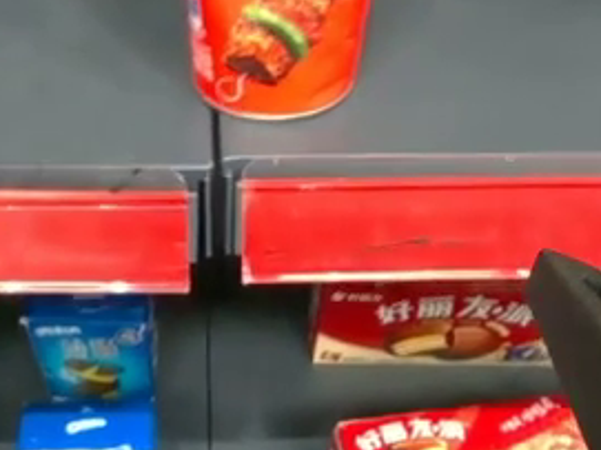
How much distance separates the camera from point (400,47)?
13.8 inches
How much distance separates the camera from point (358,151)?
11.9 inches
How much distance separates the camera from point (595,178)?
11.8 inches
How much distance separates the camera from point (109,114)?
11.8 inches
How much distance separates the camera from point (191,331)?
28.4 inches
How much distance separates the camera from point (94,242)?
11.1 inches
